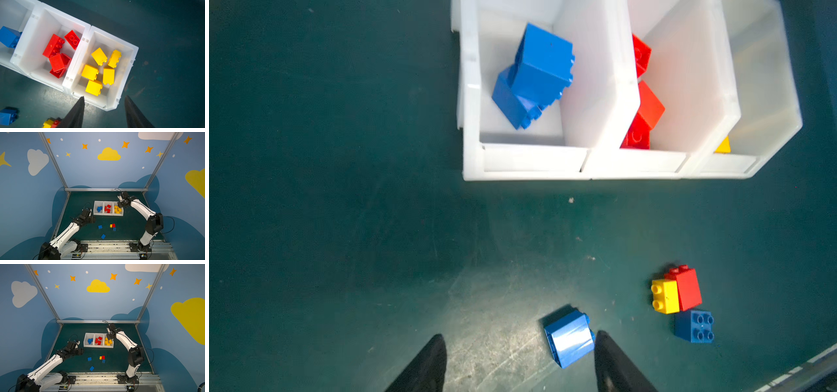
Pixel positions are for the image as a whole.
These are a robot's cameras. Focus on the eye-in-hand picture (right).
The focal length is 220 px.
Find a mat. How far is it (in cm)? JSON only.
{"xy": [345, 238], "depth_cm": 16.7}
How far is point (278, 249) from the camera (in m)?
0.155
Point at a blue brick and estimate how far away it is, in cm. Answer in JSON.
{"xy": [570, 338], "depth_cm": 20.0}
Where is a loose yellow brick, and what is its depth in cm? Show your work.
Position in the image: (664, 295)
Edges: (654, 298), (678, 295)
Span in the image = √((678 − 654)² + (298 − 295)²) = 24 px
Physical span ≈ 2.5 cm
Distance = focal length × physical span ÷ span in the image = 220 × 2.5 ÷ 24 = 22.9 cm
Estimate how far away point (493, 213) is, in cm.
20.4
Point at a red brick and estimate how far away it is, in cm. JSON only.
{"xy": [687, 289], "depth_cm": 24.9}
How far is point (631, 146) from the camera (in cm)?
23.0
